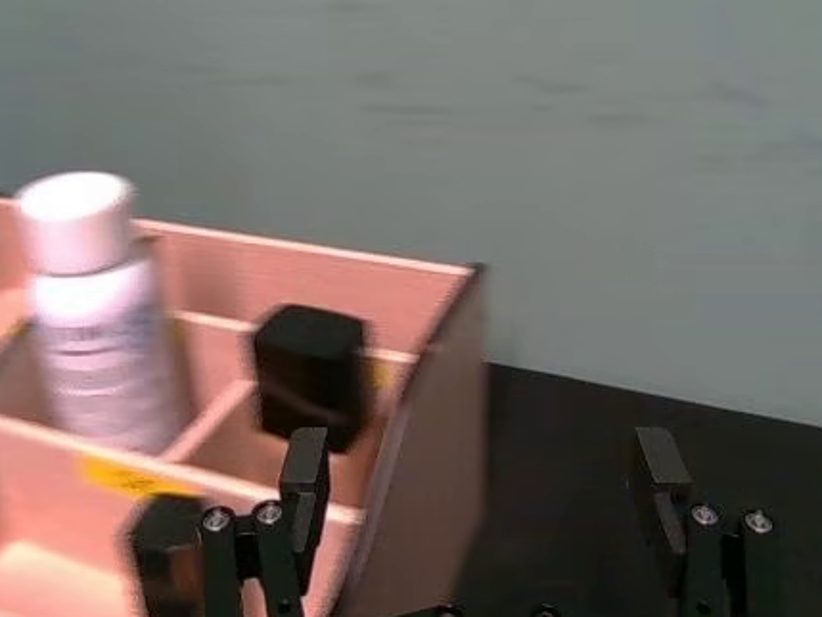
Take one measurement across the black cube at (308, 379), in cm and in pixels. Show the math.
True span ≈ 3.9 cm
Edges: (255, 379), (370, 379)
Span in pixels = 370 − 255 = 115 px
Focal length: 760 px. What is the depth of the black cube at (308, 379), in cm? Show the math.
Depth = focal length × true span ÷ span in pixels = 760 × 3.9 ÷ 115 = 25.8 cm
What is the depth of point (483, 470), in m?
0.395
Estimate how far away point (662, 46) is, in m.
0.390
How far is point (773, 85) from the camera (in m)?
0.380
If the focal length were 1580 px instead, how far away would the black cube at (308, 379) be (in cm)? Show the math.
Depth = focal length × true span ÷ span in pixels = 1580 × 3.9 ÷ 115 = 53.6 cm
